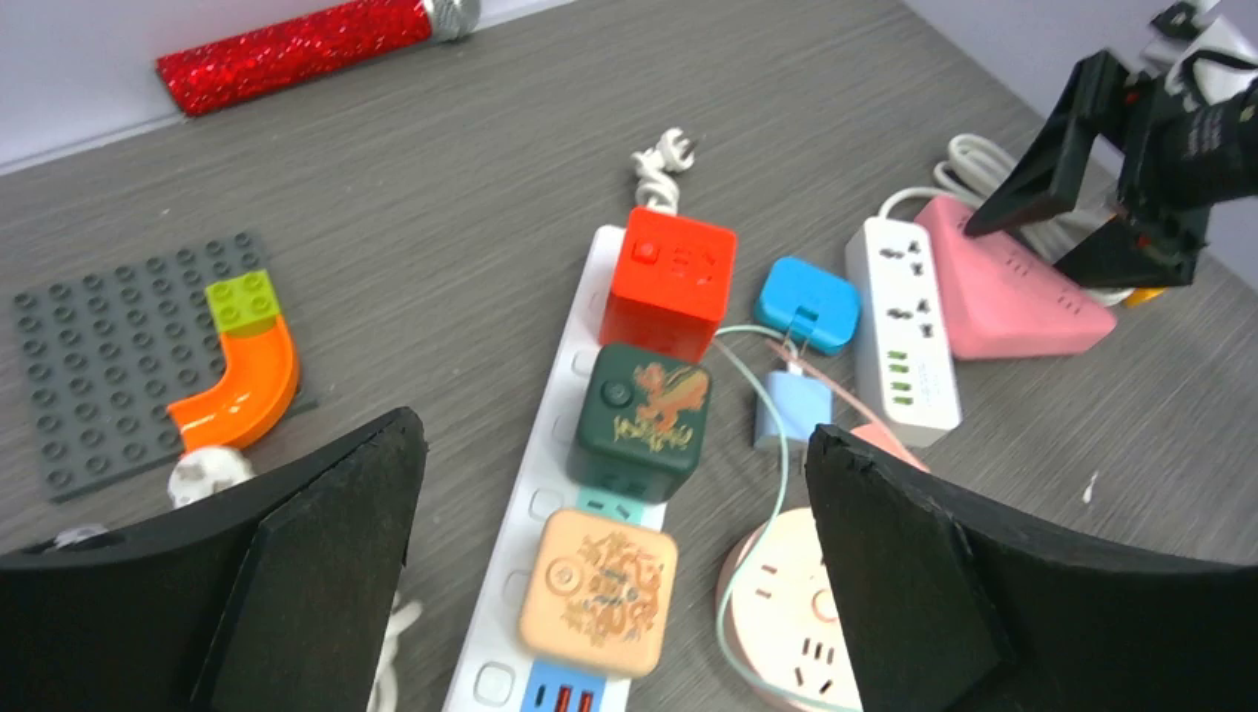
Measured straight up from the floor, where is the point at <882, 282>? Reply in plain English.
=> It's 0.031 m up.
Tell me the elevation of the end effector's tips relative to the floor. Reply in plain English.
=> The tips are 0.214 m up.
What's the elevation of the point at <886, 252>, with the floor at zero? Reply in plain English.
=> Its height is 0.028 m.
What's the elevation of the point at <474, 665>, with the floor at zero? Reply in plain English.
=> Its height is 0.030 m.
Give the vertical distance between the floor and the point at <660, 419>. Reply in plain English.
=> Its height is 0.089 m.
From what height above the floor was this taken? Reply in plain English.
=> The camera is at 0.353 m.
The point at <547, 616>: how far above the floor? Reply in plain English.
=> Its height is 0.088 m.
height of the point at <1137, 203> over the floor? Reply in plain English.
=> Its height is 0.120 m.
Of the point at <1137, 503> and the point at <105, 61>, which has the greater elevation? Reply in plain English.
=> It's the point at <105, 61>.
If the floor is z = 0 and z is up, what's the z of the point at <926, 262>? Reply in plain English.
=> It's 0.034 m up.
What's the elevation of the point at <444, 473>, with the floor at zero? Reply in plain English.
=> Its height is 0.000 m.
